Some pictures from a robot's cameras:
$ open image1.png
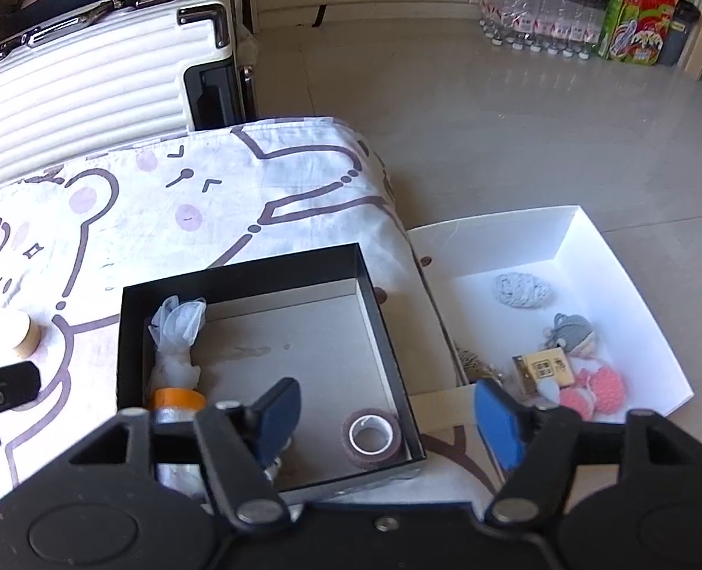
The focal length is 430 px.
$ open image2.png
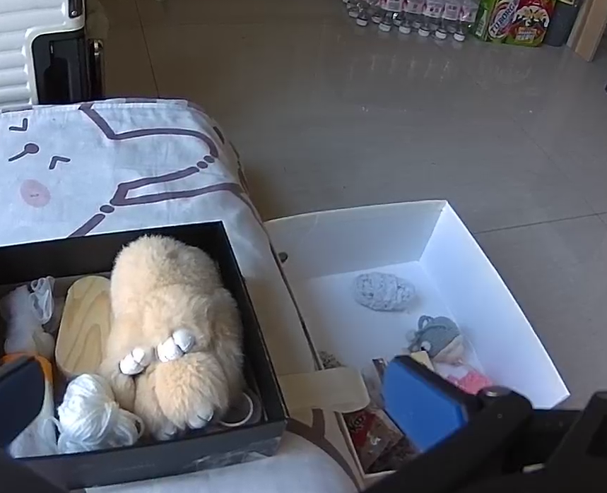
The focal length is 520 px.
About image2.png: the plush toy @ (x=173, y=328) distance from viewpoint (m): 0.331
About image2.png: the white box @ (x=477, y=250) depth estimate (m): 0.625
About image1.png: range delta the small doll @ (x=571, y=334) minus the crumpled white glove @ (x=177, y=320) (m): 0.187
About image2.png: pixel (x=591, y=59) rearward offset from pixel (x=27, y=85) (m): 1.053
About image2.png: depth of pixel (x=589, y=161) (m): 1.089
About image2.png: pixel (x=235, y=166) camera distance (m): 0.602
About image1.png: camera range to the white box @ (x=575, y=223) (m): 0.544
